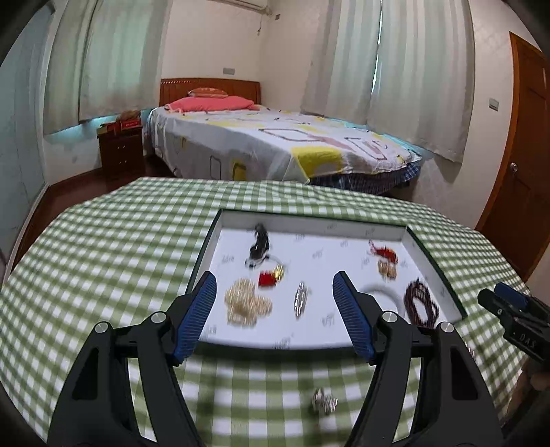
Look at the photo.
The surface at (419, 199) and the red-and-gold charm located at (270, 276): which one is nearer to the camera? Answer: the red-and-gold charm located at (270, 276)
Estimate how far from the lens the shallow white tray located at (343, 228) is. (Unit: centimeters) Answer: 33.8 centimetres
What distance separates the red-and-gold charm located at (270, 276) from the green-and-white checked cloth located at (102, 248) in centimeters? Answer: 26.5 centimetres
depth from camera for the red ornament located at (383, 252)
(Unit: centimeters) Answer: 31.6 centimetres
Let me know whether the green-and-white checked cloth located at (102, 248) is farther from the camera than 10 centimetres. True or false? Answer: true
